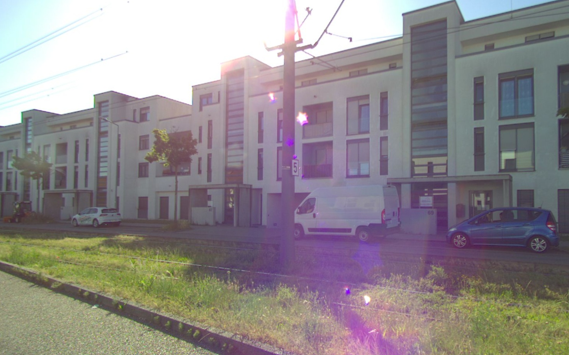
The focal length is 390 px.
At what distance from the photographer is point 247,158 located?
3060 cm

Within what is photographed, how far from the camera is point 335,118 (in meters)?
26.3

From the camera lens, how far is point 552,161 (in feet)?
61.7

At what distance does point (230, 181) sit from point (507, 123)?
2105 centimetres

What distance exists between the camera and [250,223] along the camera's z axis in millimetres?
27759

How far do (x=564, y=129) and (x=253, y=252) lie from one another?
18109 millimetres

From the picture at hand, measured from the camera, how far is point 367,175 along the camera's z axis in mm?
24933

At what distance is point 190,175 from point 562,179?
3107cm

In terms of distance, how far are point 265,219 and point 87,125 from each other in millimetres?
30555

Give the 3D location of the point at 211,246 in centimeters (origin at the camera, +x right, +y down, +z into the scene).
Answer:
(-273, 254, 1463)

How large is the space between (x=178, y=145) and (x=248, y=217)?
7.12m

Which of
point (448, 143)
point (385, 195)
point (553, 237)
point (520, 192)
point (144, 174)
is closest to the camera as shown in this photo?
point (553, 237)

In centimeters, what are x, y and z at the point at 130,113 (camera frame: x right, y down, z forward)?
(-1637, -664, 4248)

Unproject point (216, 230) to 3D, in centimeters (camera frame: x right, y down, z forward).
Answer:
(-444, 338, 2559)

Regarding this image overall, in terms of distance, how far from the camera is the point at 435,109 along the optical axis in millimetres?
23050

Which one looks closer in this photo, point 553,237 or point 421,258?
point 421,258

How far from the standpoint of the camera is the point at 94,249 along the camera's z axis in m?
13.6

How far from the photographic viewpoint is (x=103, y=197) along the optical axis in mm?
43183

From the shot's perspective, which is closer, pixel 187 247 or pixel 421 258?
pixel 421 258

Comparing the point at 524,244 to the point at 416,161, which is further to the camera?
the point at 416,161

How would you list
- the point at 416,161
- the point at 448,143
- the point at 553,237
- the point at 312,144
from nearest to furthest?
the point at 553,237, the point at 448,143, the point at 416,161, the point at 312,144

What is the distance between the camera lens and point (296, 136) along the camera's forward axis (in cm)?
2803

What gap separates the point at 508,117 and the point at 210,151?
22457 mm
